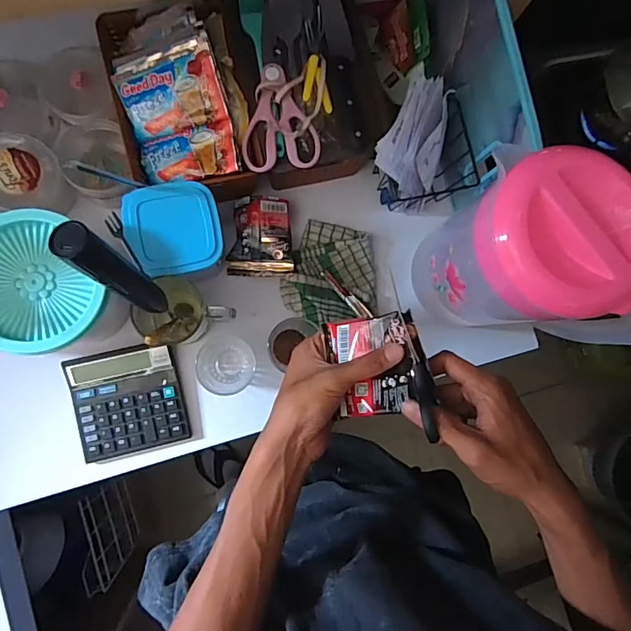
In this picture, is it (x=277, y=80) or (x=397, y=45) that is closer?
(x=277, y=80)

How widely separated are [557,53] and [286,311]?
0.707 metres

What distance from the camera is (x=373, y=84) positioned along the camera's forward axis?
0.545 m

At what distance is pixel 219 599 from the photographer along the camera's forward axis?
34.9 centimetres

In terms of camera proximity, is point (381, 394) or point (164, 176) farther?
point (164, 176)

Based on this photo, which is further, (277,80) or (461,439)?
(277,80)

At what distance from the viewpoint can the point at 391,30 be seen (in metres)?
0.623

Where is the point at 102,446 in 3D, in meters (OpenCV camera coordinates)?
(-0.262, 0.161, 0.568)

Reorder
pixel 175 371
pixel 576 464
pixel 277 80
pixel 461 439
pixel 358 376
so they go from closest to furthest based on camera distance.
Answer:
1. pixel 461 439
2. pixel 358 376
3. pixel 277 80
4. pixel 175 371
5. pixel 576 464

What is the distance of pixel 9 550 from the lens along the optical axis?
0.573m

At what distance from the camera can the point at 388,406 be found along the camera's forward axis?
378 millimetres

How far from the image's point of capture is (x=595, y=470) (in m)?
1.457

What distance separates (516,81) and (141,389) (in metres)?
0.549

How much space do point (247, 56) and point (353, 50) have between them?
123mm

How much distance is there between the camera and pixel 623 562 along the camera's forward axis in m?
1.468

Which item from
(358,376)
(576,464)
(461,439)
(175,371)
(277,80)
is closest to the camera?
(461,439)

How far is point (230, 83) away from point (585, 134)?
2.019 ft

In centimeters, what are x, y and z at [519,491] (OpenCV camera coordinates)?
(15.1, 13.0, 34.2)

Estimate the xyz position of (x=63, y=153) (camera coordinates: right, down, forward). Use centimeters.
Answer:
(-32.2, -20.7, 59.1)

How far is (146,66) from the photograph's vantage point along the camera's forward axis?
0.498 m

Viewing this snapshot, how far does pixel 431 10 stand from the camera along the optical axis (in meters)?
0.595

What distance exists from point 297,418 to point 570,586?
0.249 meters

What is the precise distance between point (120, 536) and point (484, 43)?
1.201 metres
